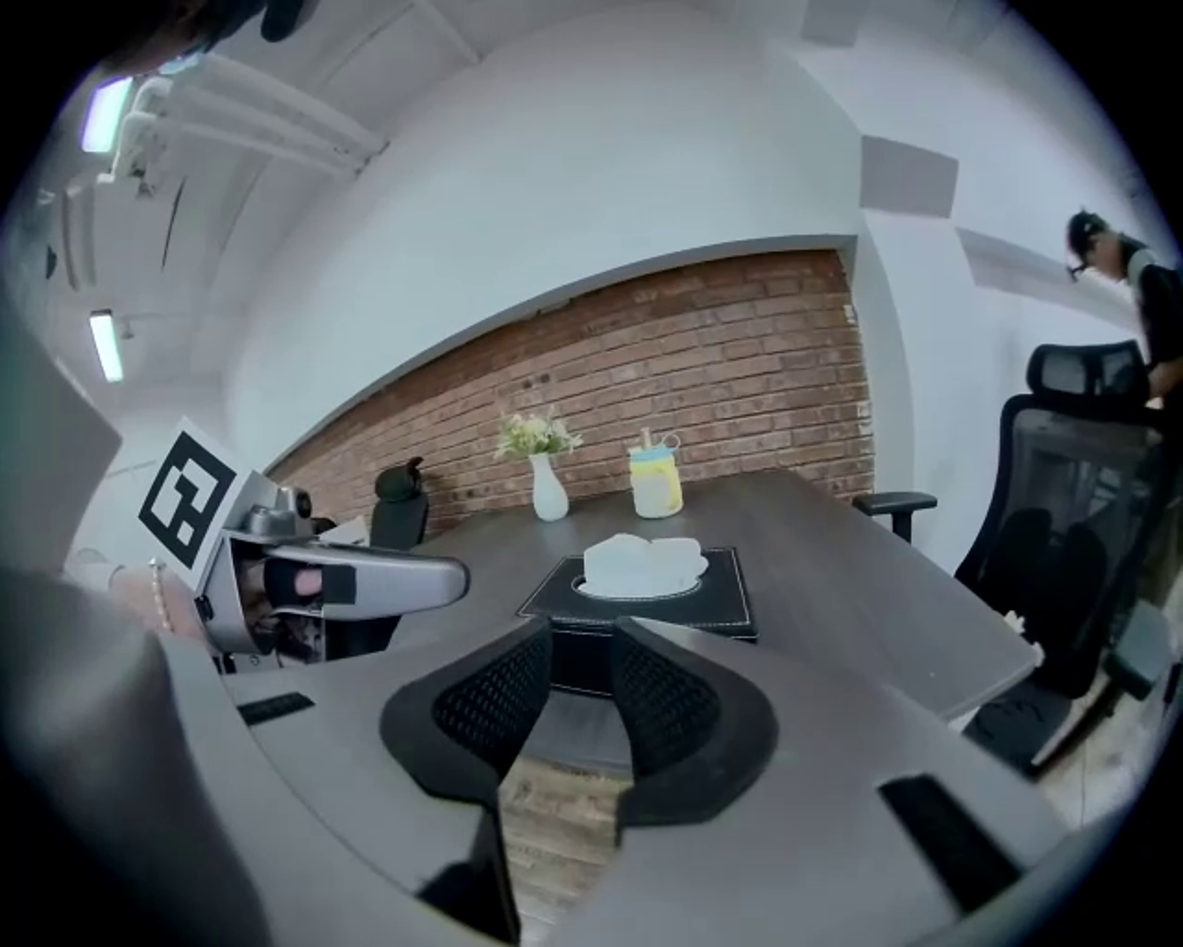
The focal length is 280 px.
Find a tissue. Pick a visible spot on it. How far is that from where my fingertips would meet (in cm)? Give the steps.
Where the fingertips would meet: at (571, 608), depth ≈ 10.7 cm
Tissue: at (621, 566), depth ≈ 26.7 cm
Forward = object depth - fingertip depth = 26.7 - 10.7 = 16.0 cm
Right of the fingertips ≈ 4.0 cm
Down from the fingertips ≈ 3.5 cm
Straight-line distance = sqrt(forward^2 + right^2 + down^2) = sqrt(16.0^2 + 4.0^2 + 3.5^2) = 16.9 cm
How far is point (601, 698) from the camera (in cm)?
23.3
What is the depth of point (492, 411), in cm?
99.6
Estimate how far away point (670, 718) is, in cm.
6.9
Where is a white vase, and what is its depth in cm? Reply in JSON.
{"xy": [551, 504], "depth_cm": 79.9}
